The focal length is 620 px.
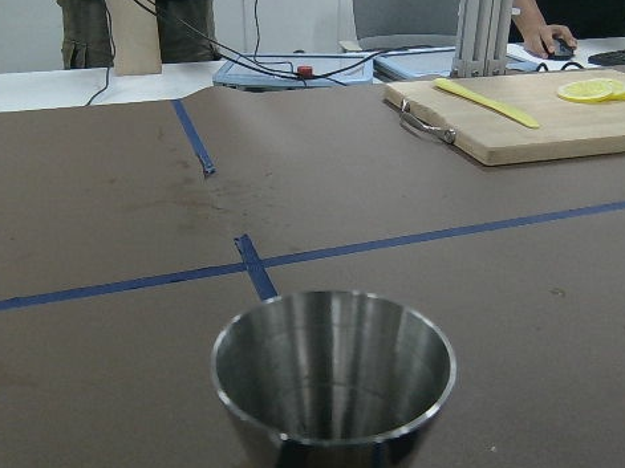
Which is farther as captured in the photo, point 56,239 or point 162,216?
point 162,216

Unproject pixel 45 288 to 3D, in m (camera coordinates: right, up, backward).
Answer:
(-0.155, -0.032, -0.362)

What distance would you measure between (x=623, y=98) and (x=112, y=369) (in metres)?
0.606

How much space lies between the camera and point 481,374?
0.964ft

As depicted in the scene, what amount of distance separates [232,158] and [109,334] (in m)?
0.262

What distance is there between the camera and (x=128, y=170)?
0.527m

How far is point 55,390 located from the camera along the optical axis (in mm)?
286

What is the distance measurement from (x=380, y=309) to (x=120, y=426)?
17.0cm

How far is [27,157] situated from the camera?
21.89 inches

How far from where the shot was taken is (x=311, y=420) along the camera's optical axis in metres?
0.154

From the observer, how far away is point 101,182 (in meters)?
0.504

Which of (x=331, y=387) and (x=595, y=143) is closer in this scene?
(x=331, y=387)

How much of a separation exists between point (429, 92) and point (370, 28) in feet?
5.862

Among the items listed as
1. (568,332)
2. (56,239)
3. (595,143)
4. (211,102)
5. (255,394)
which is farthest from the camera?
(211,102)

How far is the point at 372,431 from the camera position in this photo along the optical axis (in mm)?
149

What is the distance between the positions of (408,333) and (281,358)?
3.1cm

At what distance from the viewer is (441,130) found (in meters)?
0.586

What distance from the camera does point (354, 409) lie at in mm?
151

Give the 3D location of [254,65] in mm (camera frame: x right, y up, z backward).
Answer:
(-116, 335, -1223)

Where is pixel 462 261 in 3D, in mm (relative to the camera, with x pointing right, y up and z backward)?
(95, -18, -390)

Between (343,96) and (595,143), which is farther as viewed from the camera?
(343,96)

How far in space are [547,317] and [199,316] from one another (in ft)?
0.622

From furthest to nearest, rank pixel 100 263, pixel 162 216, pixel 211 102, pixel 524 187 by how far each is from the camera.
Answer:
1. pixel 211 102
2. pixel 524 187
3. pixel 162 216
4. pixel 100 263
